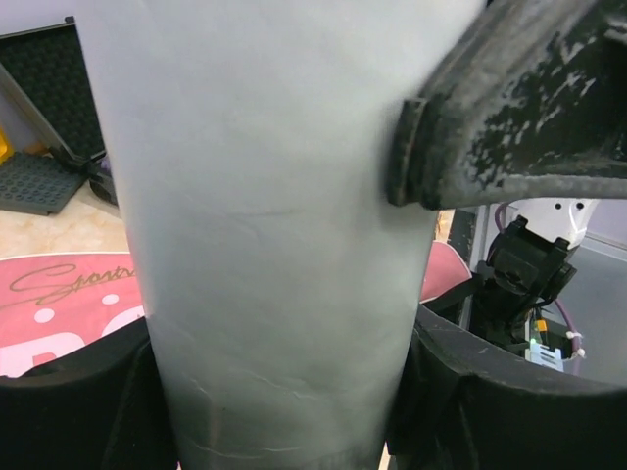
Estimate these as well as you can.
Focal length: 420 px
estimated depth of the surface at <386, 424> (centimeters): 9.5
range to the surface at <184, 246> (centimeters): 6.0
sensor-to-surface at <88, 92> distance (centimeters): 66.5
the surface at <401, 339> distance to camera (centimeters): 7.9
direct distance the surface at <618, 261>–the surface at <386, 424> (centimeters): 87.9
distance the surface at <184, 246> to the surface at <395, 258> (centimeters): 3.1
